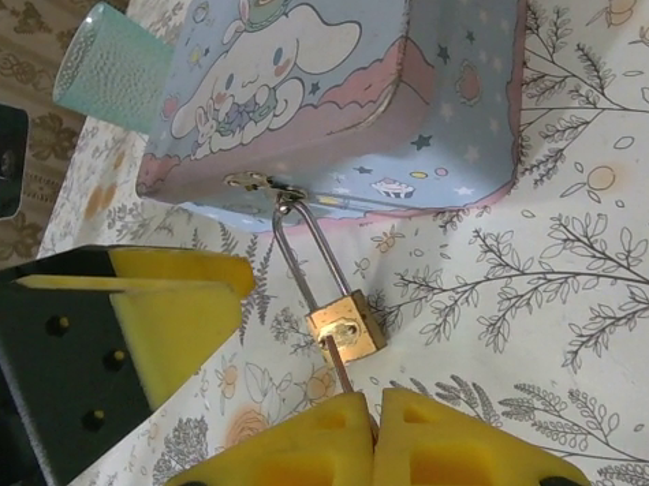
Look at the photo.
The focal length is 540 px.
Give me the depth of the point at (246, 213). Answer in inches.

10.7 in

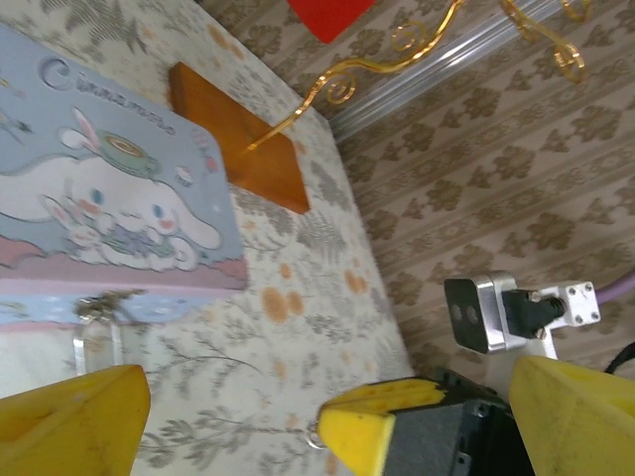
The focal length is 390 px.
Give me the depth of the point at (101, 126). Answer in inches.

8.1 in

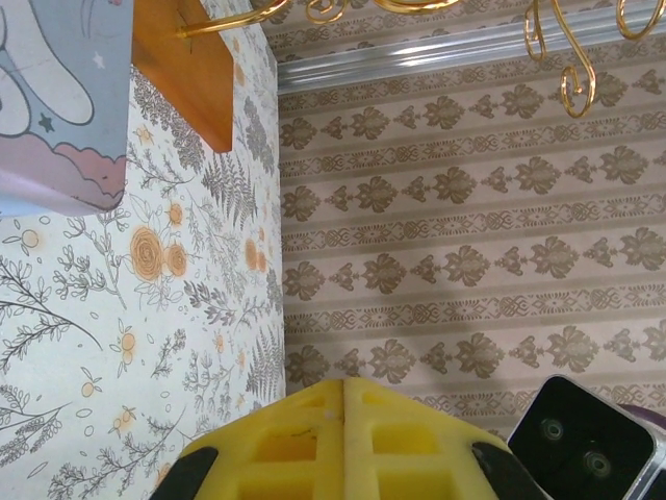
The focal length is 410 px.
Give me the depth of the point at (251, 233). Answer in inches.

20.4 in

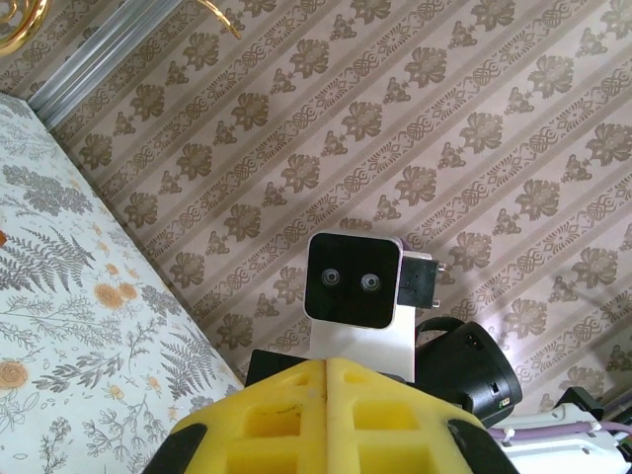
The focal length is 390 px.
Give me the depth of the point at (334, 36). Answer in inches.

25.4 in

